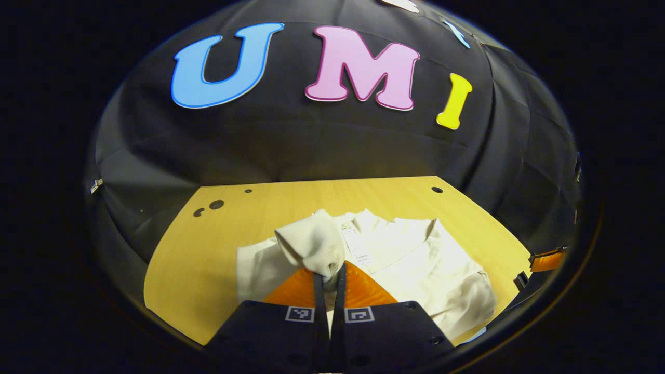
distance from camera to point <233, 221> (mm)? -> roughly 388 millimetres
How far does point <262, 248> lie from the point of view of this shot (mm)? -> roughly 303 millimetres
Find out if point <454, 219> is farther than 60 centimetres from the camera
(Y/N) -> N
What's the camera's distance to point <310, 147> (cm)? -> roughly 49.8 centimetres
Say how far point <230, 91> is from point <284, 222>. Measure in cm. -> roughly 42.5 centimetres
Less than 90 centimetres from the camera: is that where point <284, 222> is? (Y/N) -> Y
